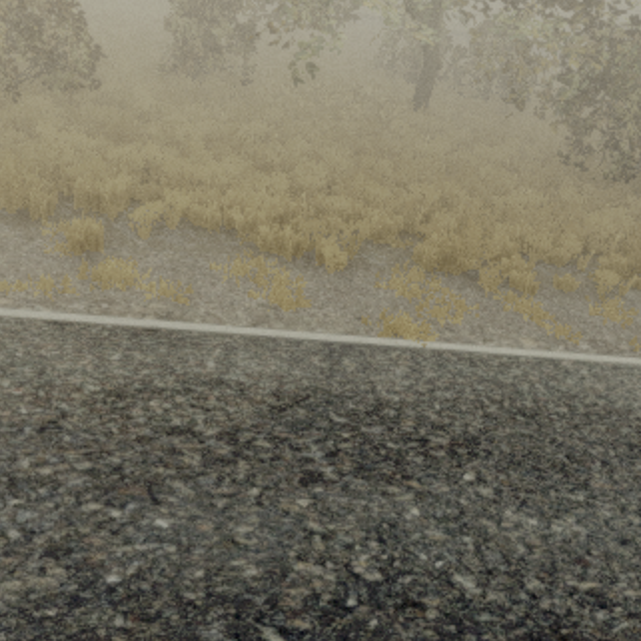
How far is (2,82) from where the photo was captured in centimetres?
1172

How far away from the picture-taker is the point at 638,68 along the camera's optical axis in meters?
13.0

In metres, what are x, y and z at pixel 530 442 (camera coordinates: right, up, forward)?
(1.84, -1.07, 5.61)

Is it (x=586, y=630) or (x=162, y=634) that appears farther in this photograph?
(x=586, y=630)

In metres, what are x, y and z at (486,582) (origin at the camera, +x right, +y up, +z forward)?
(1.08, -1.70, 4.16)

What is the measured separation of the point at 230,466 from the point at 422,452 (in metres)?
1.59

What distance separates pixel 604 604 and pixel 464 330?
12.9ft

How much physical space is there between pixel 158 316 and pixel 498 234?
5.87m

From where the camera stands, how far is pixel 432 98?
64.4ft

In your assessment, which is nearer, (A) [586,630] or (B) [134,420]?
(A) [586,630]

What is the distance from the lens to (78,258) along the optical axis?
758 centimetres

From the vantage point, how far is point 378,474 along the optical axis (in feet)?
16.0

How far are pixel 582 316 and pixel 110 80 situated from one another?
39.7ft

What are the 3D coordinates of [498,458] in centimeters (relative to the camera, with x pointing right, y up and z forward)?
(148, -115, 532)

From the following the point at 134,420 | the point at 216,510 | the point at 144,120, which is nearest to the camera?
the point at 216,510

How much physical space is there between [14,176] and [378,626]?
7101mm

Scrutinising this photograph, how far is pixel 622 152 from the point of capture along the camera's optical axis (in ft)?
47.1

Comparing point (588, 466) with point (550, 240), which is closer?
point (588, 466)

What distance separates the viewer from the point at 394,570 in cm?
411

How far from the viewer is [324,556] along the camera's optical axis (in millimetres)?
4110

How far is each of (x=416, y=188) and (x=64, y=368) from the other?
7408 millimetres

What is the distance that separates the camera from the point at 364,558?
4.15 meters

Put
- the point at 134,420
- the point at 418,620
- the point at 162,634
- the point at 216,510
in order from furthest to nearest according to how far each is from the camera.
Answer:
the point at 134,420, the point at 216,510, the point at 418,620, the point at 162,634
